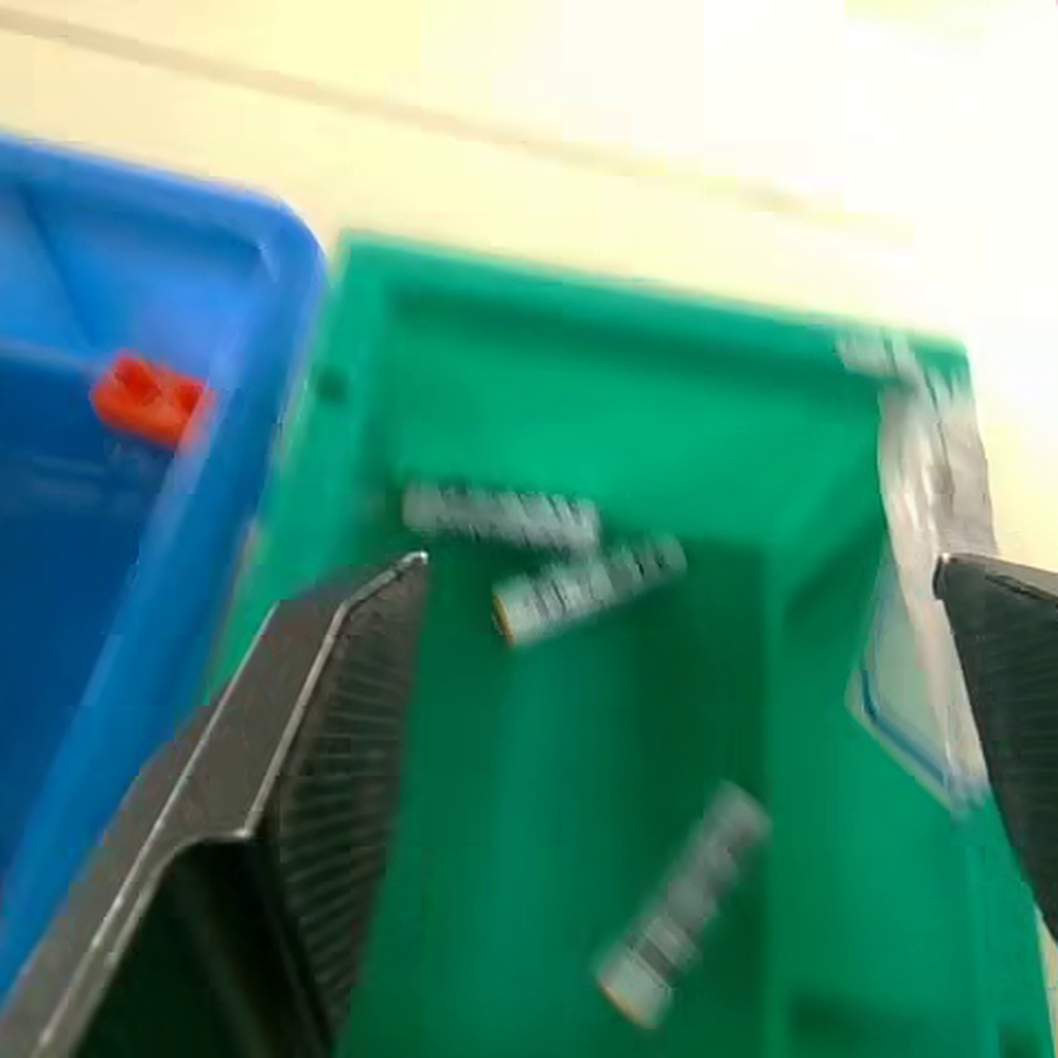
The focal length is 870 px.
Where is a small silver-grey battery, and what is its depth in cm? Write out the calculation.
Position in the image: (638, 975)
Edges: (618, 1009), (755, 804)
Size in the image = sqrt((755 - 618)^2 + (1009 - 804)^2) = 247 px
Physical size ≈ 5.0 cm
Distance = focal length * physical size / size in the image = 870 * 5.0 / 247 = 17.6 cm
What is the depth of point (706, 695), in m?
0.200
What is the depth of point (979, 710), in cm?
9.0
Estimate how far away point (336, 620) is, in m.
0.073
